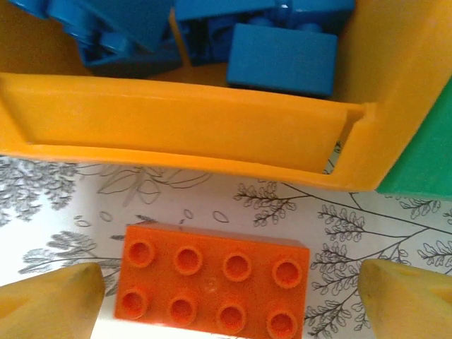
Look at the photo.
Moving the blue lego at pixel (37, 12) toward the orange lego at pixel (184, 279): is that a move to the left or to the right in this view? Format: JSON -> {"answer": "right"}
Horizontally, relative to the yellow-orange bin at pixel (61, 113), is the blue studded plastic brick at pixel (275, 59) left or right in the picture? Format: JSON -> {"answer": "right"}
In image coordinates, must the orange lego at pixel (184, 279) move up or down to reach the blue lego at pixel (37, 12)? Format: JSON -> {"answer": "up"}
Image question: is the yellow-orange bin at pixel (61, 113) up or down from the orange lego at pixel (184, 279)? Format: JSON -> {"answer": "up"}
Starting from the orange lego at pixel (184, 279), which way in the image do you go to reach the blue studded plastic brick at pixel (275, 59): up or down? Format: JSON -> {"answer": "up"}
